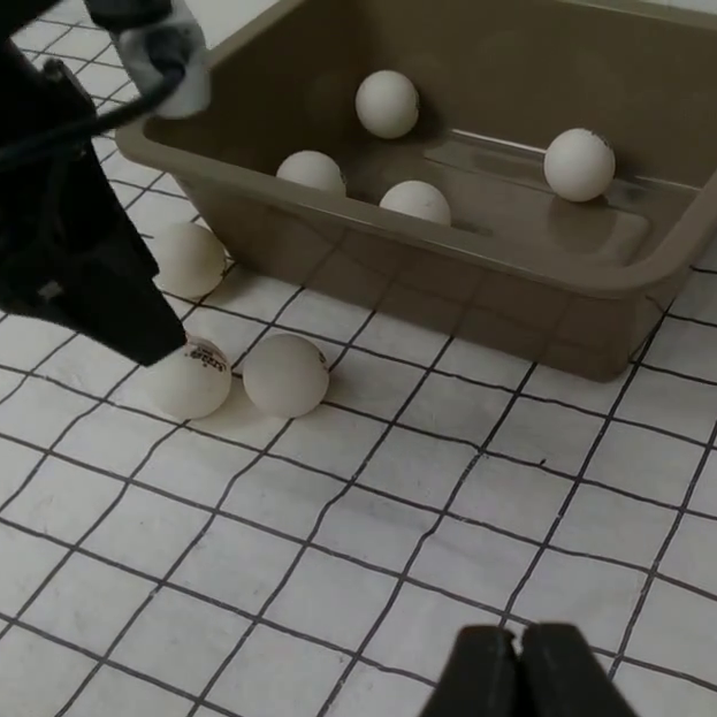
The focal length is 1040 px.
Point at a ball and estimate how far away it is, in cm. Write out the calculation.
Location: (579, 153)
Endpoints: (547, 149), (610, 181)
Size in pixels = sqrt((610 - 547)**2 + (181 - 149)**2) = 71 px
Physical size ~ 4.1 cm
Depth = focal length * physical size / size in pixels = 1040 * 4.1 / 71 = 60.1 cm
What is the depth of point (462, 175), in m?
0.649
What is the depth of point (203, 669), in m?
0.426
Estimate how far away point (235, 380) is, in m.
0.542
